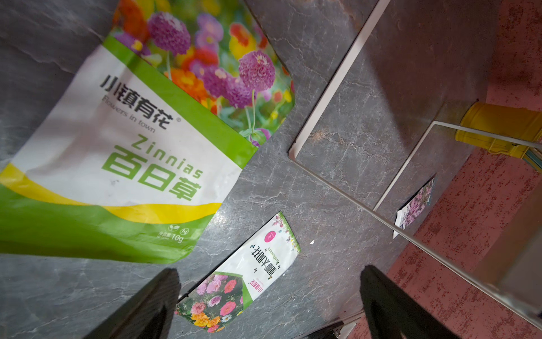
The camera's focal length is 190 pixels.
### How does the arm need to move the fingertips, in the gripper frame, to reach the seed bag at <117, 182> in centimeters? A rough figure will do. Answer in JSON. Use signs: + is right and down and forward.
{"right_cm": -9, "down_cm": -3, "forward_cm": 4}

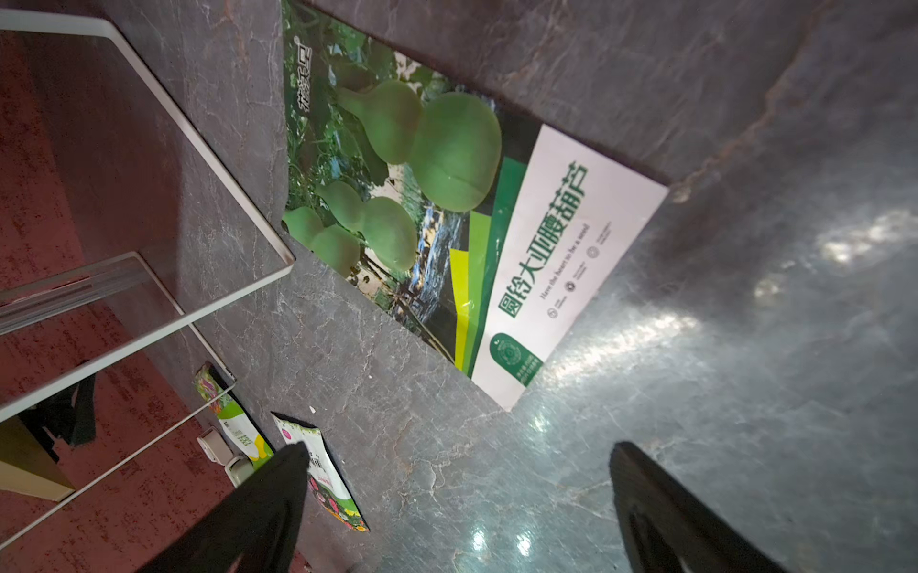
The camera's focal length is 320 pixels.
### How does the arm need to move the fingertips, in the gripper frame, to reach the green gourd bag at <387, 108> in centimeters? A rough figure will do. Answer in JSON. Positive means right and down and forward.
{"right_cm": -3, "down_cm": -9, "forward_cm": 9}

